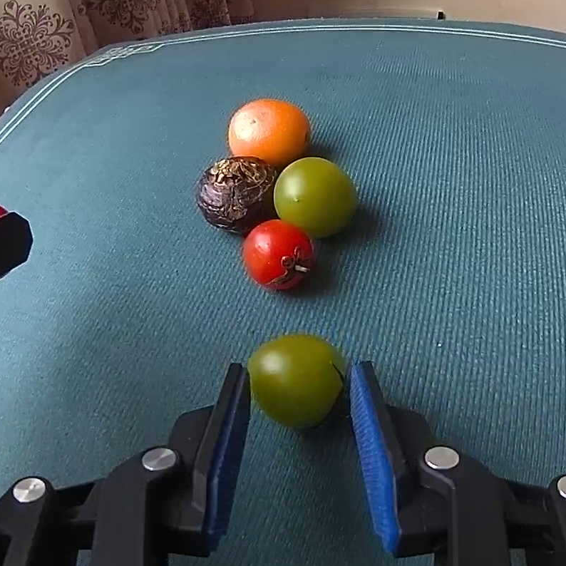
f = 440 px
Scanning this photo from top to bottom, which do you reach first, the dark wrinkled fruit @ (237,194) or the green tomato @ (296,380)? The dark wrinkled fruit.
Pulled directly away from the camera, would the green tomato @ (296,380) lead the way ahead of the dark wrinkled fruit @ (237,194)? No.
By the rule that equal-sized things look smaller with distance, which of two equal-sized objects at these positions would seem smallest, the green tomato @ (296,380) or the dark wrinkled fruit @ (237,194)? The dark wrinkled fruit.
